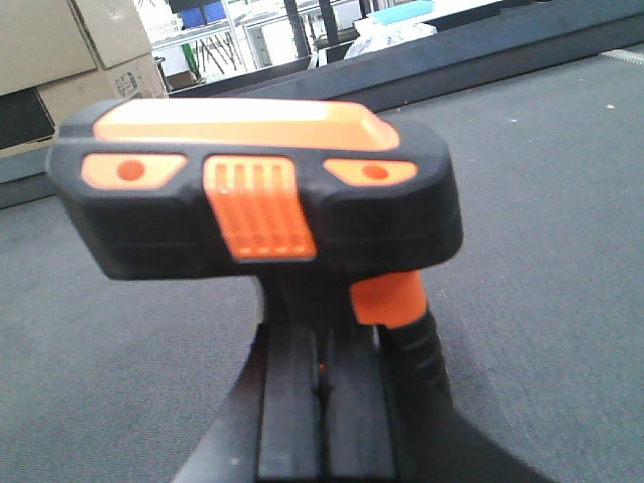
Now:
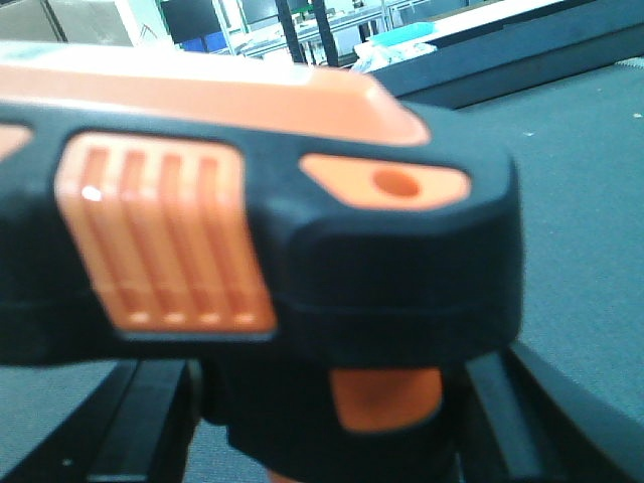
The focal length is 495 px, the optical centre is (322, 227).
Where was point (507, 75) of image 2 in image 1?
[498, 63]
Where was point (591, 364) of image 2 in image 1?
[541, 316]
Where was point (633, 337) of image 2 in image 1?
[577, 295]
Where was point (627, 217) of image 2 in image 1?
[587, 198]
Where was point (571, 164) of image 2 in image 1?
[546, 150]
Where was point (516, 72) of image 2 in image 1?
[506, 60]
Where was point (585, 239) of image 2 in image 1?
[549, 216]
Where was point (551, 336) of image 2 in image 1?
[512, 294]
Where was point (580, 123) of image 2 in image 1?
[559, 111]
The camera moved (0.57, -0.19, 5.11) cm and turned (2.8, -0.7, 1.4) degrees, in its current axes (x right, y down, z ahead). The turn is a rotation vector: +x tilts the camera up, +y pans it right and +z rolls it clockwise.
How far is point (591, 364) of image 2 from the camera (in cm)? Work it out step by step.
In image 1: (541, 316)
Lens distortion: small
Without the rotation = (541, 316) rotated by (-2.8, 0.7, -1.4) degrees = (553, 336)
Disparity in x = 553 − 591 = -38 px
Pixels from centre = 553 − 322 = 231 px
Depth = (focal length × move right − pixels from centre × move ahead) / disparity = (495 × 0.57 − 231 × 5.11) / (-38) = (282.15 − 1180.41) / (-38) = -898.26 / (-38) = 23.6 cm
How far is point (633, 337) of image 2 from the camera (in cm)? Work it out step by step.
In image 1: (577, 295)
Lens distortion: small
Without the rotation = (577, 295) rotated by (-2.8, 0.7, -1.4) degrees = (589, 314)
Disparity in x = 589 − 633 = -44 px
Pixels from centre = 589 − 322 = 267 px
Depth = (focal length × move right − pixels from centre × move ahead) / disparity = (495 × 0.57 − 267 × 5.11) / (-44) = (282.15 − 1364.37) / (-44) = -1082.22 / (-44) = 24.6 cm
